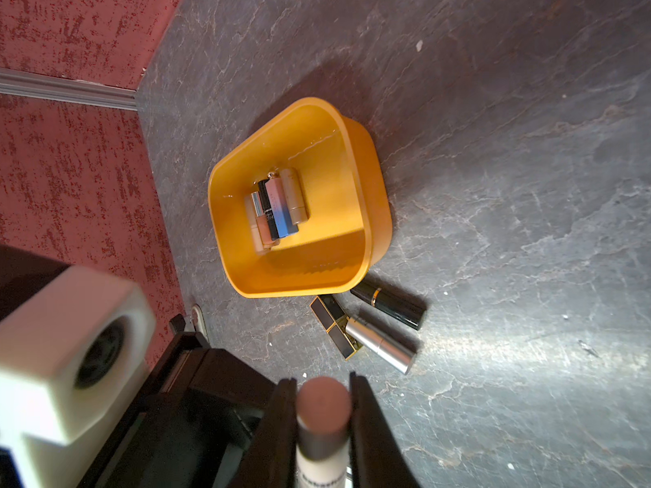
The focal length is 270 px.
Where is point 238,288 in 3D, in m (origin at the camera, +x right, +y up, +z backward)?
(-0.116, -0.054, -0.365)

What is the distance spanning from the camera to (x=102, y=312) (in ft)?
0.243

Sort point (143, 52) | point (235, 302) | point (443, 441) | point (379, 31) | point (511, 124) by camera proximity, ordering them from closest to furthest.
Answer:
1. point (511, 124)
2. point (379, 31)
3. point (443, 441)
4. point (235, 302)
5. point (143, 52)

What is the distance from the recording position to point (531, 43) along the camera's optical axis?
0.186 m

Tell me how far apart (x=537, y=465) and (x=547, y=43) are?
0.985ft

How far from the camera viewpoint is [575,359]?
0.204 meters

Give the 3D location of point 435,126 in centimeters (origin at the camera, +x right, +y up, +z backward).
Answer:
(9.3, 9.4, -23.4)

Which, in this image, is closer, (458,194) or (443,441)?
(458,194)

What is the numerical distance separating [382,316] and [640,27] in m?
0.267

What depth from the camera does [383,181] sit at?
263 mm

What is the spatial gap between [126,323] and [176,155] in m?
0.566

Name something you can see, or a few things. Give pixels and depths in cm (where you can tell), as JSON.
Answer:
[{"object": "storage box", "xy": [375, 190], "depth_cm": 24.2}, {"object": "gold band", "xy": [375, 296]}, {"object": "black-and-gold case", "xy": [333, 330], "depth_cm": 32.6}, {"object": "silver tube", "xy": [379, 346], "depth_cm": 28.9}]

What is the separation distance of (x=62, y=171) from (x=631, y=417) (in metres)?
0.915

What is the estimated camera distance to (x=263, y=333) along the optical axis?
468 millimetres

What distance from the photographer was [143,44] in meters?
0.556

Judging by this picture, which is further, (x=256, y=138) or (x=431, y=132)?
(x=256, y=138)

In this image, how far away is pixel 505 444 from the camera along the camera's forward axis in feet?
0.809

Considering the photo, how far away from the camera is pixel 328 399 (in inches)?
3.51
